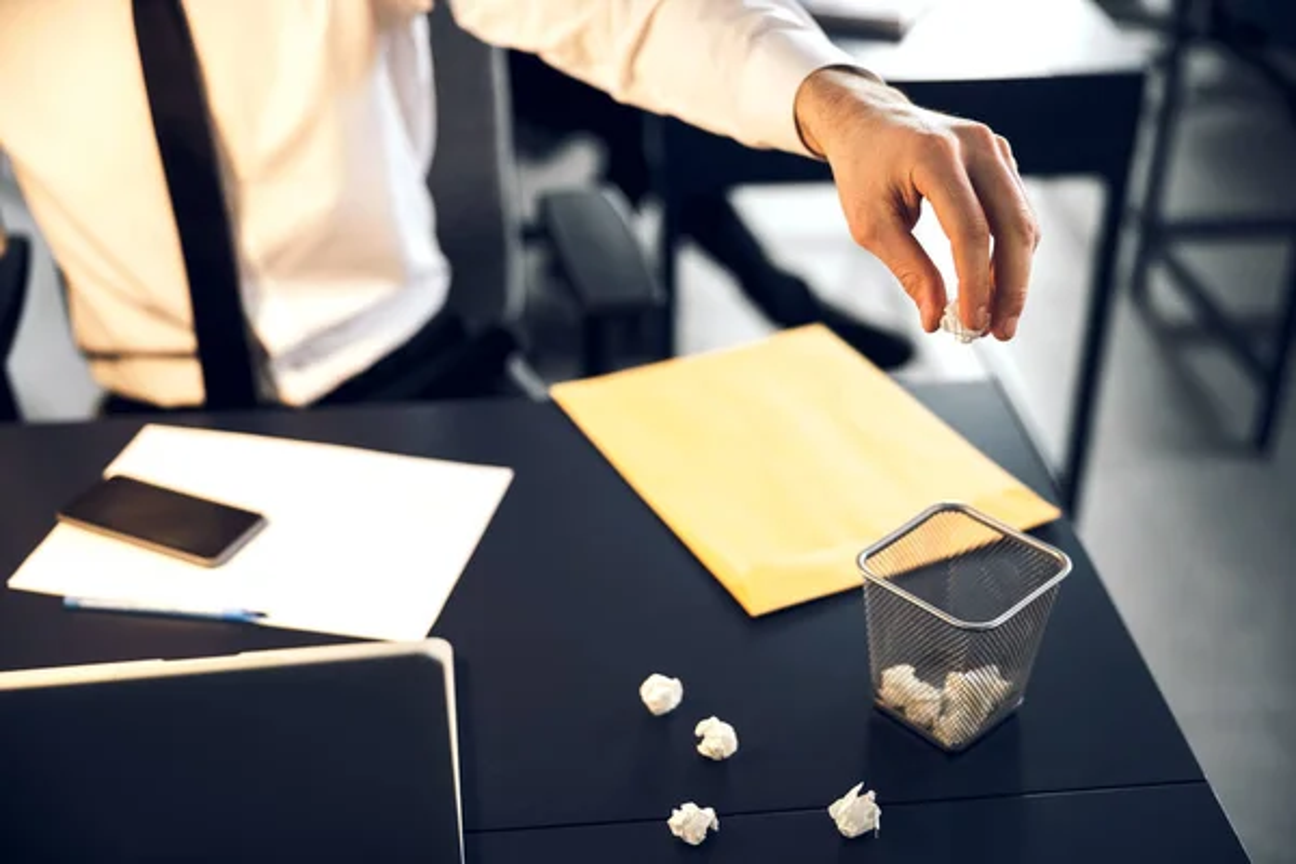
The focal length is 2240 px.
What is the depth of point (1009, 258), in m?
1.43
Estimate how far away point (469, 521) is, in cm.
159.5
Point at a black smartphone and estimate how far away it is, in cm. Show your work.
Position in the image: (163, 519)
Edge pixels: (63, 508), (253, 536)
Size in the image = √((253 - 63)² + (536 - 508)²) = 192 px
Actual size ≈ 13.6 cm
Distance from the camera = focal length × actual size / size in the image = 2240 × 13.6 / 192 = 158.7 cm
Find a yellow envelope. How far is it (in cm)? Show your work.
Position in the image: (787, 461)
Edge pixels: (562, 409), (1055, 508)
Size in the image = √((1055 - 562)² + (508 - 409)²) = 503 px
Actual size ≈ 37.2 cm
Distance from the camera = focal length × actual size / size in the image = 2240 × 37.2 / 503 = 165.7 cm
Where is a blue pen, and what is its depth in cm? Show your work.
Position in the image: (163, 610)
Edge pixels: (63, 603), (264, 616)
Size in the image = √((264 - 63)² + (616 - 603)²) = 201 px
Actual size ≈ 13.5 cm
Distance from the camera = focal length × actual size / size in the image = 2240 × 13.5 / 201 = 150.4 cm
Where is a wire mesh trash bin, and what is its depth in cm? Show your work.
Position in the image: (955, 621)
Edge pixels: (932, 741), (977, 513)
Size in the image = √((977 - 932)² + (741 - 513)²) = 232 px
Actual size ≈ 14.6 cm
Distance from the camera = focal length × actual size / size in the image = 2240 × 14.6 / 232 = 141.0 cm
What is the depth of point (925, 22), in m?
2.09
